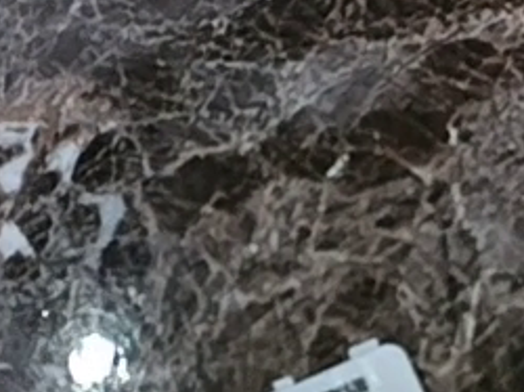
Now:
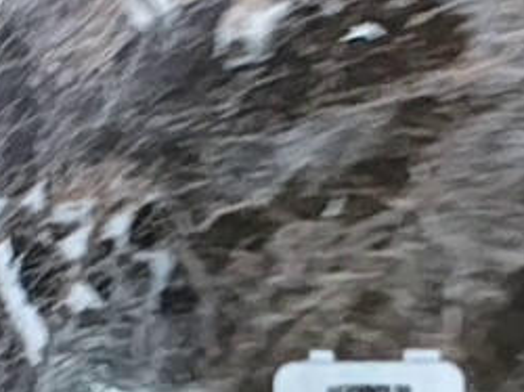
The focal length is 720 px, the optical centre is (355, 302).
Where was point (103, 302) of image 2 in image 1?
[37, 251]
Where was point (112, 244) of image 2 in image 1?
[56, 178]
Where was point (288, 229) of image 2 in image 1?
[275, 186]
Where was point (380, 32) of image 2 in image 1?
out of view
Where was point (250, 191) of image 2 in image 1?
[234, 132]
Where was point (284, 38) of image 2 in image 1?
out of view
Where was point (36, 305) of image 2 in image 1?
out of view
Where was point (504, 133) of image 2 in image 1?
out of view
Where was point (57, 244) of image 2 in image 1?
out of view
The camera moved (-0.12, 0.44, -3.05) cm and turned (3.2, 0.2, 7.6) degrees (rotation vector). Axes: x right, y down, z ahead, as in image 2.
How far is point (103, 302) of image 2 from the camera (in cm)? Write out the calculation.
Match in image 1: (37, 251)
Lens distortion: too large to triangulate
Estimated depth ≈ 13.6 cm
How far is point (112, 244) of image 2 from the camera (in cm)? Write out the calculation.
Match in image 1: (56, 178)
Lens distortion: too large to triangulate
Estimated depth ≈ 13.6 cm
